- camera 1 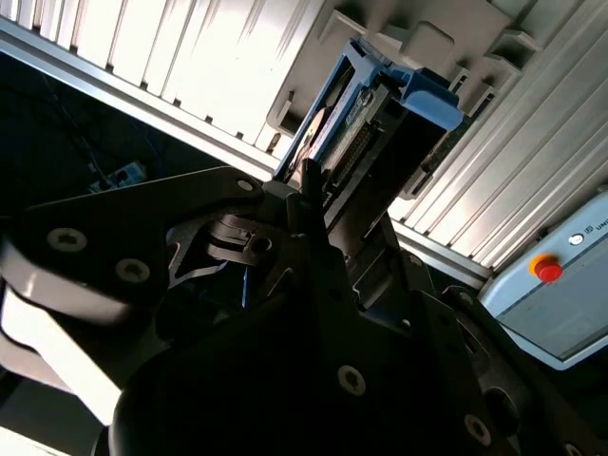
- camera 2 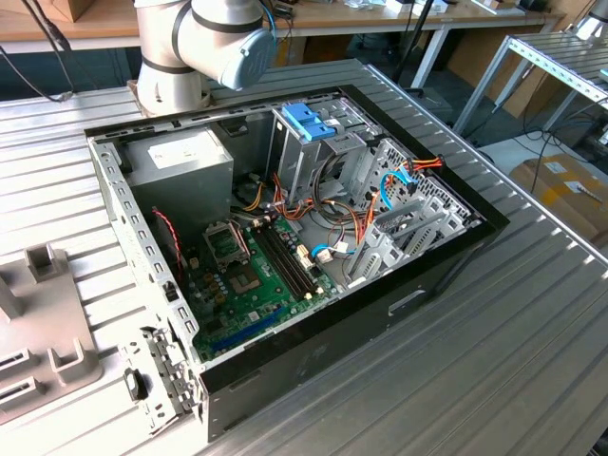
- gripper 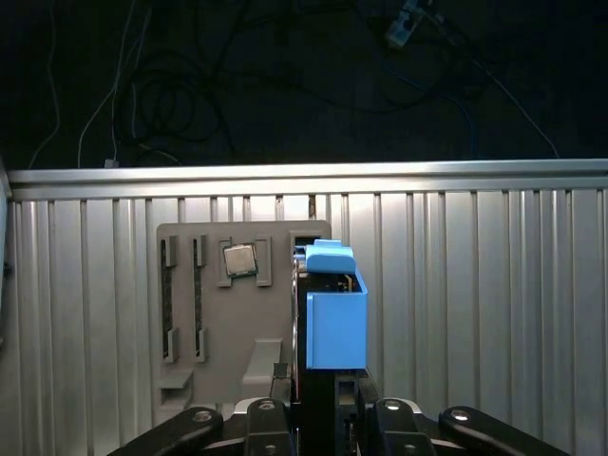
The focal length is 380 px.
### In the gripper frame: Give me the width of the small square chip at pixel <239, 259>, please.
About 0.035 meters.

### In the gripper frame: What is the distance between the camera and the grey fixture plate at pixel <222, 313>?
About 0.447 meters.

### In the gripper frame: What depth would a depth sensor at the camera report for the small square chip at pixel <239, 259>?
About 0.436 meters.

